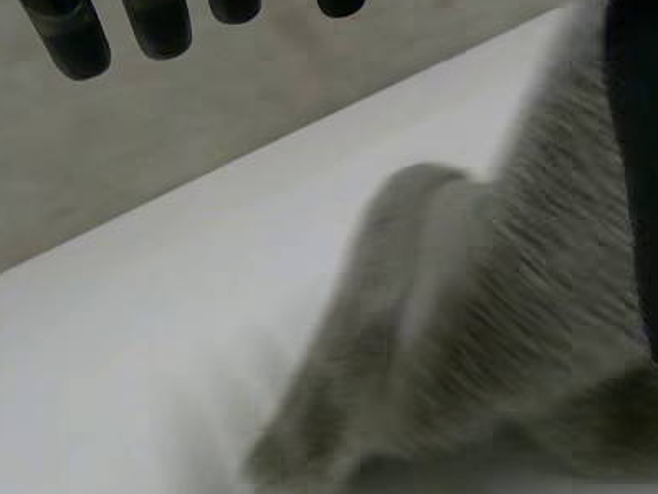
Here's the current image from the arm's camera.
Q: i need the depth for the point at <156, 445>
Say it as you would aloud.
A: Thirty-six centimetres.
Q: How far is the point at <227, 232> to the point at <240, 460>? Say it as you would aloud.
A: Twenty-six centimetres.
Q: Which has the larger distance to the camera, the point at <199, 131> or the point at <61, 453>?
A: The point at <199, 131>.
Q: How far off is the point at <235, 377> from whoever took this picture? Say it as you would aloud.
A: Thirty-eight centimetres.
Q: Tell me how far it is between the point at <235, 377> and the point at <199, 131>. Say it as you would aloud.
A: Thirty-eight centimetres.
